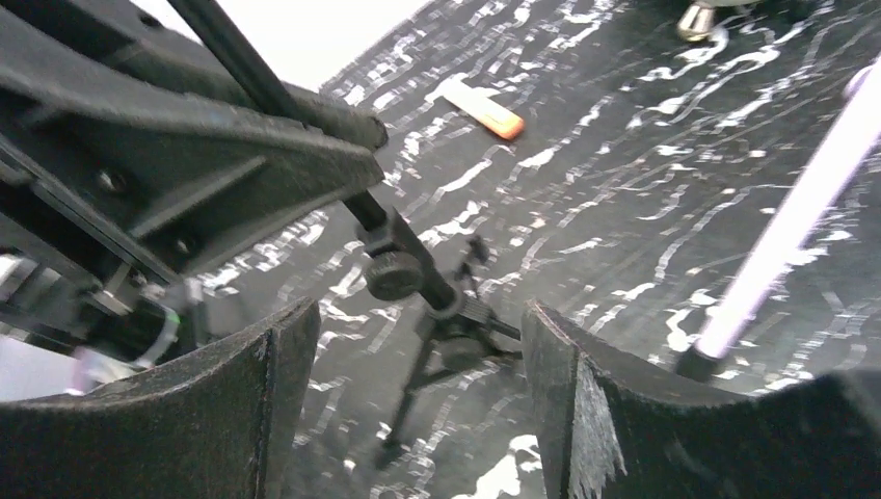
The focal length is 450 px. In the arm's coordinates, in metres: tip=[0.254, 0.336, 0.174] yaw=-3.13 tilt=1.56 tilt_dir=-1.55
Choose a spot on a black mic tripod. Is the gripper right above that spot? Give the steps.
Black mic tripod: at (457, 326)
Where the gripper would land: (544, 439)
Error right in the picture ≈ -0.017 m
Error up in the picture ≈ 0.035 m
Picture right, in the arm's axes = (cos(yaw), sin(yaw)) = (cos(-3.13), sin(-3.13)) = (-1.000, -0.012)
Picture up, in the arm's axes = (-sin(yaw), cos(yaw)) = (0.012, -1.000)
Move = error right * picture right + error up * picture up = -0.017 * (-1.000, -0.012) + 0.035 * (0.012, -1.000) = (0.017, -0.035) m
Goal = tip + move = (0.254, 0.336) + (0.017, -0.035) = (0.271, 0.301) m
Length of the move = sqrt(0.017^2 + (-0.035)^2) = 0.039 m
Lined up (within 0.02 m)? 0.039 >= 0.02, so no
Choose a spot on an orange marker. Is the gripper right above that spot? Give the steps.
Orange marker: at (497, 119)
Where the gripper would land: (544, 439)
Error right in the picture ≈ 0.008 m (measured in the arm's xy plane; from this camera angle, the point appears left of the landing spot)
Error up in the picture ≈ 0.272 m
Picture right, in the arm's axes = (cos(yaw), sin(yaw)) = (cos(-3.13), sin(-3.13)) = (-1.000, -0.012)
Picture up, in the arm's axes = (-sin(yaw), cos(yaw)) = (0.012, -1.000)
Move = error right * picture right + error up * picture up = 0.008 * (-1.000, -0.012) + 0.272 * (0.012, -1.000) = (-0.005, -0.272) m
Goal = tip + move = (0.254, 0.336) + (-0.005, -0.272) = (0.249, 0.064) m
Length of the move = sqrt((-0.005)^2 + (-0.272)^2) = 0.272 m
Lined up (within 0.02 m)? 0.272 >= 0.02, so no
